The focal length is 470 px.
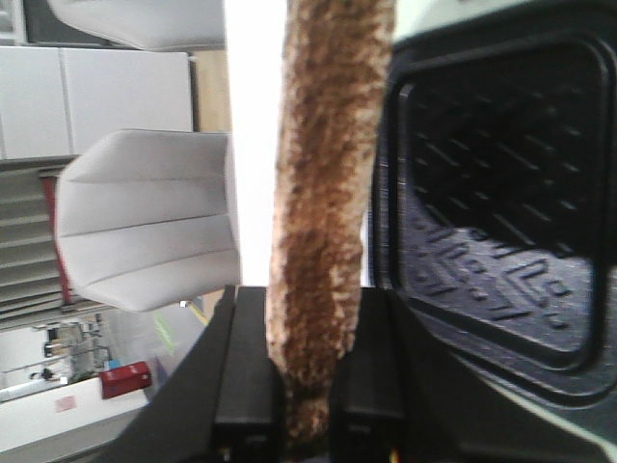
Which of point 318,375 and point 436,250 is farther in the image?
point 436,250

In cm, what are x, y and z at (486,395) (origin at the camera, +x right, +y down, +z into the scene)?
(2.8, 2.9, 7.5)

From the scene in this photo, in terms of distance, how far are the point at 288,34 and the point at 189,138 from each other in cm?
131.0

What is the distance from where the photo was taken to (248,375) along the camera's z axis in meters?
0.083

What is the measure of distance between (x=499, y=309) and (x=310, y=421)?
0.114m

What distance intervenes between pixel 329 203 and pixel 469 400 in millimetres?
38

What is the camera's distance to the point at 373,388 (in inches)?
3.32

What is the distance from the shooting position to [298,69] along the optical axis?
75mm

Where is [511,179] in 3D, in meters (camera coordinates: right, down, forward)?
(0.072, -0.011, 0.171)

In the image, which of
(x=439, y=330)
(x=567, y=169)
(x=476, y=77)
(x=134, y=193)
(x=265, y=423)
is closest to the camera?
(x=265, y=423)

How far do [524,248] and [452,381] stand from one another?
0.347 ft

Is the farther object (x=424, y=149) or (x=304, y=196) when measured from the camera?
(x=424, y=149)

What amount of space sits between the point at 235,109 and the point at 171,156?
35.16 inches

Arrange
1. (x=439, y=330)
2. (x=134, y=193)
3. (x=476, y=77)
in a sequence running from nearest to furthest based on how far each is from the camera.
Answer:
(x=476, y=77) < (x=439, y=330) < (x=134, y=193)

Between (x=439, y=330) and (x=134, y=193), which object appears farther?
(x=134, y=193)

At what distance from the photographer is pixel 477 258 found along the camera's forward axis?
18.9 centimetres

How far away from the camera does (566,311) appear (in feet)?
0.511

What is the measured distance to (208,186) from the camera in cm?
143.5

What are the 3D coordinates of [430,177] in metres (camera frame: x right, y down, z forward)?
(0.053, -0.015, 0.207)

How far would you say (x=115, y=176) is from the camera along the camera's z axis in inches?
51.40

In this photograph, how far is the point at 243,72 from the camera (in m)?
0.471

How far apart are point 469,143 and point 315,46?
0.127 metres

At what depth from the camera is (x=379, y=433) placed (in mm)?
80
